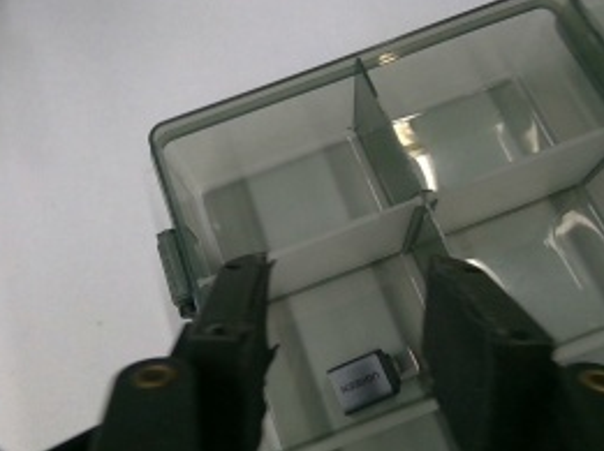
Q: open gripper how much for the small silver adapter? No need to be exact.
A: 2 cm
